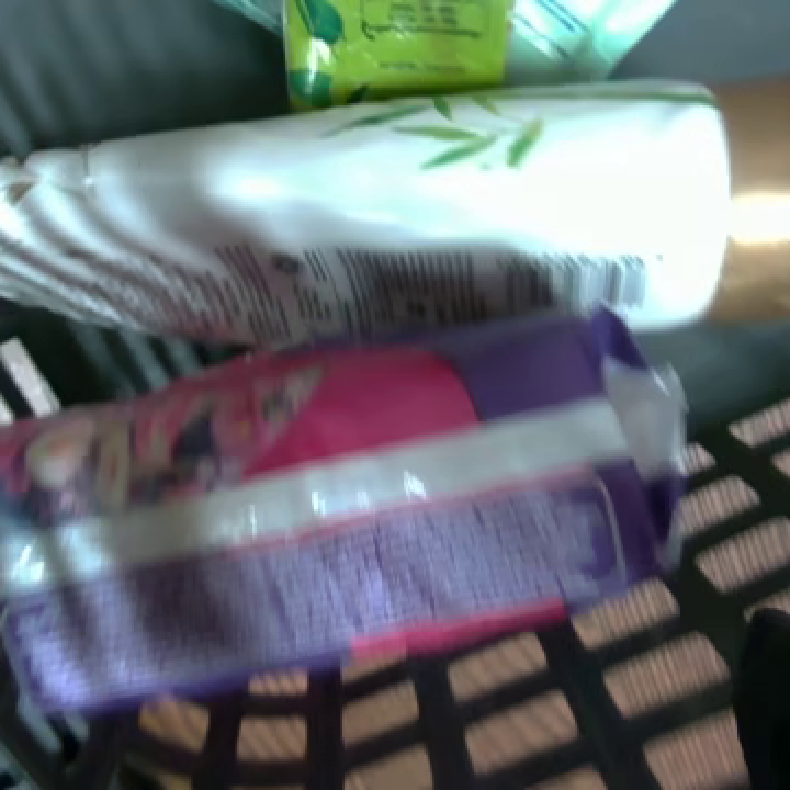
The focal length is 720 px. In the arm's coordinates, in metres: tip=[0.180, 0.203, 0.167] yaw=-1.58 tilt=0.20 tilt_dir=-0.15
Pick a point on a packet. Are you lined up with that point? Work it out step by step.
Packet: pixel (343, 503)
Spot straight below the gripper: (339, 572)
Gap right in the picture ~ 0.000 m
Gap up in the picture ~ 0.012 m
Picture right, in the arm's axes = (cos(yaw), sin(yaw)) = (cos(-1.58), sin(-1.58)) = (-0.009, -1.000)
Picture up, in the arm's axes = (-sin(yaw), cos(yaw)) = (1.000, -0.009)
Move = gap right * picture right + gap up * picture up = 0.000 * (-0.009, -1.000) + 0.012 * (1.000, -0.009) = (0.012, 0.000) m
Target = tip + move = (0.180, 0.203) + (0.012, 0.000) = (0.192, 0.203) m
Length of the move = sqrt(0.012**2 + 0.000**2) = 0.012 m
Lined up (within 0.02 m)? 0.012 < 0.02, so yes
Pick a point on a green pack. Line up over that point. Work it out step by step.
Green pack: pixel (374, 47)
Spot straight below the gripper: (339, 572)
Gap right in the picture ~ 0.007 m
Gap up in the picture ~ 0.091 m
Picture right, in the arm's axes = (cos(yaw), sin(yaw)) = (cos(-1.58), sin(-1.58)) = (-0.009, -1.000)
Picture up, in the arm's axes = (-sin(yaw), cos(yaw)) = (1.000, -0.009)
Move = gap right * picture right + gap up * picture up = 0.007 * (-0.009, -1.000) + 0.091 * (1.000, -0.009) = (0.091, -0.008) m
Target = tip + move = (0.180, 0.203) + (0.091, -0.008) = (0.271, 0.195) m
Length of the move = sqrt(0.091**2 + (-0.008)**2) = 0.091 m
Lined up before the move (within 0.02 m)? 0.091 >= 0.02, so no
